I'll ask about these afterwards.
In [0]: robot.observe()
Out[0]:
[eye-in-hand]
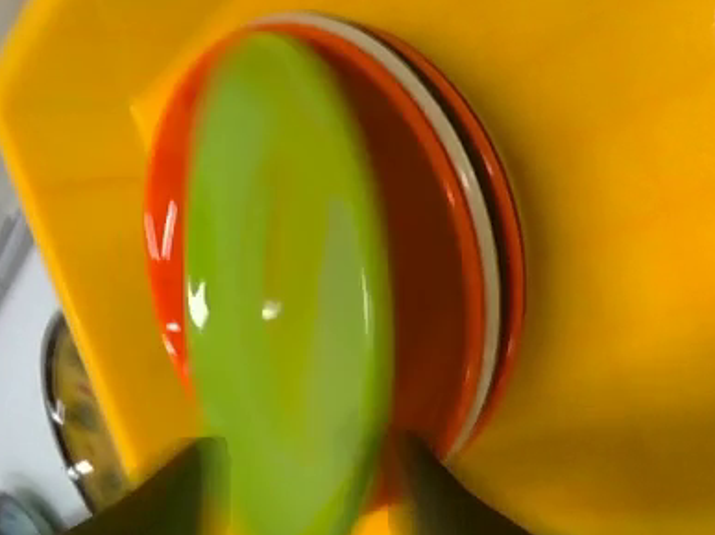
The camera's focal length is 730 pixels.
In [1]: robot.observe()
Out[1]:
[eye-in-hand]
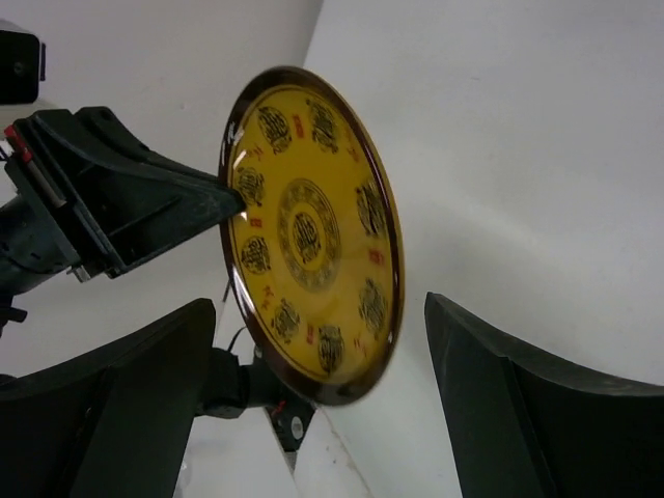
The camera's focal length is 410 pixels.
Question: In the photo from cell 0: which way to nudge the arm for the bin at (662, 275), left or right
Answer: right

